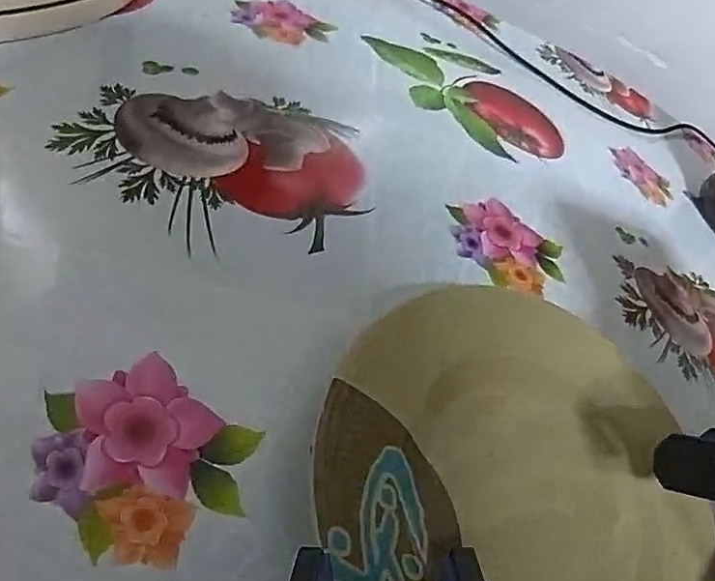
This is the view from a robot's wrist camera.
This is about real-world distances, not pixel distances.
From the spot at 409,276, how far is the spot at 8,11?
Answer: Around 22 cm
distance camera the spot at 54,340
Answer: Around 15 cm
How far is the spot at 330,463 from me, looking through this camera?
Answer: Around 14 cm
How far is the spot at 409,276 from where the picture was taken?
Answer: Around 21 cm
